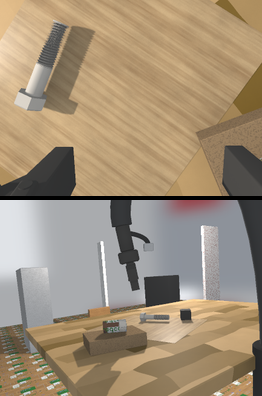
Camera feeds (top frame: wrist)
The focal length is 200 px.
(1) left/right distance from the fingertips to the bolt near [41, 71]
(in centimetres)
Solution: 12.4 cm left.
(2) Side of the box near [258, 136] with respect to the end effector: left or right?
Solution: Right.
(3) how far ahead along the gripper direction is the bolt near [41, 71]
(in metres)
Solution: Approximately 0.138 m.
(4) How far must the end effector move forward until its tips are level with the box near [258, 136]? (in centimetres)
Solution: Approximately 9.4 cm.
